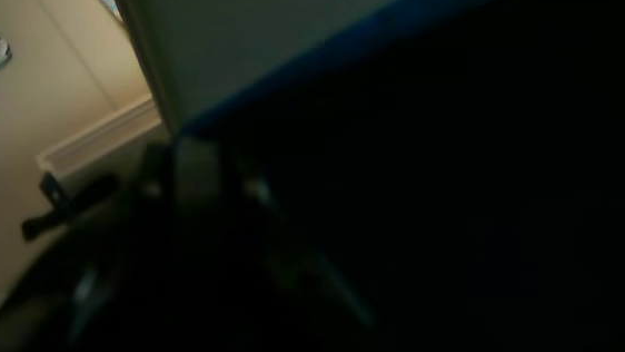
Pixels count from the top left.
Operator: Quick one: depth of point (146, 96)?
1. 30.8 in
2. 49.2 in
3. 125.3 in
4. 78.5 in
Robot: 1. 30.8 in
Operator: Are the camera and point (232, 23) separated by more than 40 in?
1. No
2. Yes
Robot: 1. No
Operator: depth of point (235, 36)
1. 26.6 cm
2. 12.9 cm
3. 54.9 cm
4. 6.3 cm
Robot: 3. 54.9 cm
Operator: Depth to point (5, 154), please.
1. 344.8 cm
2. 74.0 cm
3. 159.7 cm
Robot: 2. 74.0 cm
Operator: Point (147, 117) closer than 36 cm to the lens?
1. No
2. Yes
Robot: 1. No
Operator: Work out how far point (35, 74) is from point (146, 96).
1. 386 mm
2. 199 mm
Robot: 2. 199 mm
